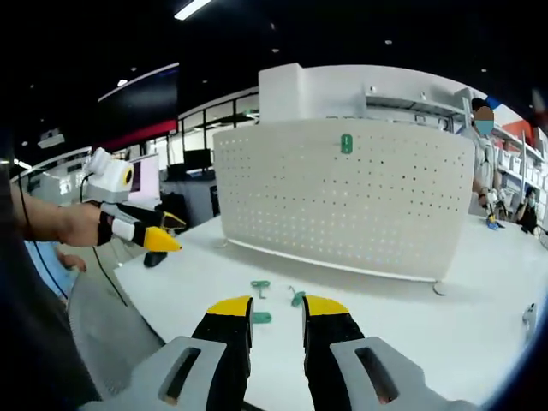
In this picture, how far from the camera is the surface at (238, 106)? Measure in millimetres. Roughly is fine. 3635
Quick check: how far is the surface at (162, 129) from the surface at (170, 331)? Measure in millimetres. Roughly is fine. 724
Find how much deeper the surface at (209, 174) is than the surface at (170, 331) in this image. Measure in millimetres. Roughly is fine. 2554
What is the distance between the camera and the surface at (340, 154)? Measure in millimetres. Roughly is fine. 364
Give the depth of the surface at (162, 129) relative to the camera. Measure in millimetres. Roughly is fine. 590
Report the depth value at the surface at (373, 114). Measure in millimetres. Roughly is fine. 2094
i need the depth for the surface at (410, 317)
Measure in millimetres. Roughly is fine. 251
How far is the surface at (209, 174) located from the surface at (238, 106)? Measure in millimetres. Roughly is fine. 2015
